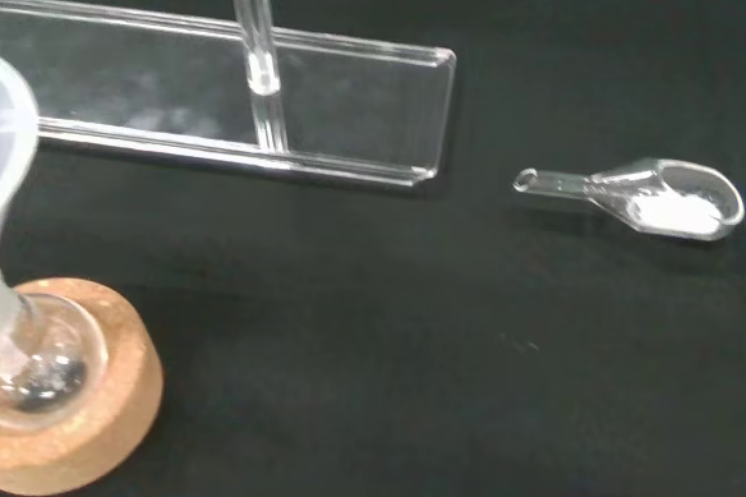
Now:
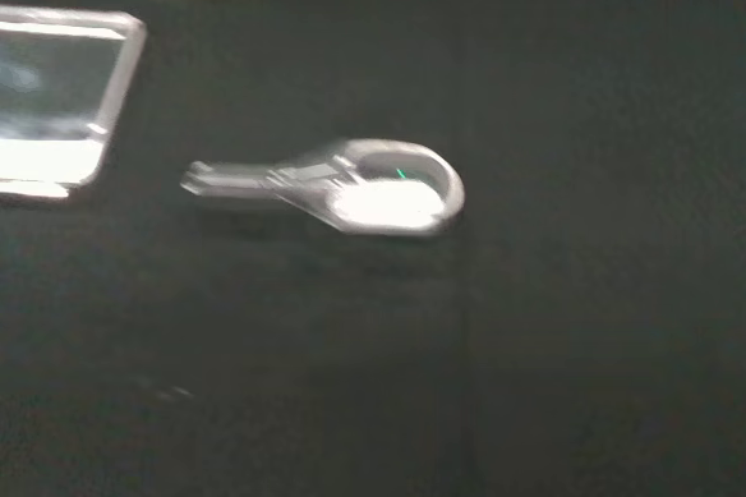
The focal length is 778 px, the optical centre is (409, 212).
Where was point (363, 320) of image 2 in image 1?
[665, 304]
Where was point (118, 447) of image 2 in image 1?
[487, 380]
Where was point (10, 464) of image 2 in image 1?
[409, 384]
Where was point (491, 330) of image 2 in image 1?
out of view
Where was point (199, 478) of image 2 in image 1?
[552, 410]
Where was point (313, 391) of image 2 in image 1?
[632, 355]
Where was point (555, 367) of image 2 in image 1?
out of view
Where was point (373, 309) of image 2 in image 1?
[672, 297]
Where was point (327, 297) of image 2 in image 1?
[633, 283]
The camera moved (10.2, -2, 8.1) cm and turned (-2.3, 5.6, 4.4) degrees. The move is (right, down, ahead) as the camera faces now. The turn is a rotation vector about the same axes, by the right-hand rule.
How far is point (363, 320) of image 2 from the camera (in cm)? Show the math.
In image 1: (665, 304)
Lens distortion: small
With the camera's turn undone = (665, 304) rotated by (2.3, -5.6, -4.4) degrees = (587, 254)
Disparity in x = 587 − 363 = 224 px
Pixels from centre = 587 − 409 = 178 px
Depth = (focal length × move right − pixels from centre × move ahead) ÷ disparity = (778 × 10.2 − 178 × 8.1) ÷ 224 = (7935.6 − 1441.8) ÷ 224 = 6493.8 ÷ 224 = 29.0 cm
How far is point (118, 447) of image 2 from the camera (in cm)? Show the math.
In image 1: (487, 380)
Lens distortion: small
With the camera's turn undone = (487, 380) rotated by (2.3, -5.6, -4.4) degrees = (422, 343)
Disparity in x = 422 − 118 = 304 px
Pixels from centre = 422 − 409 = 13 px
Depth = (focal length × move right − pixels from centre × move ahead) ÷ disparity = (778 × 10.2 − 13 × 8.1) ÷ 304 = (7935.6 − 105.3) ÷ 304 = 7830.3 ÷ 304 = 25.8 cm
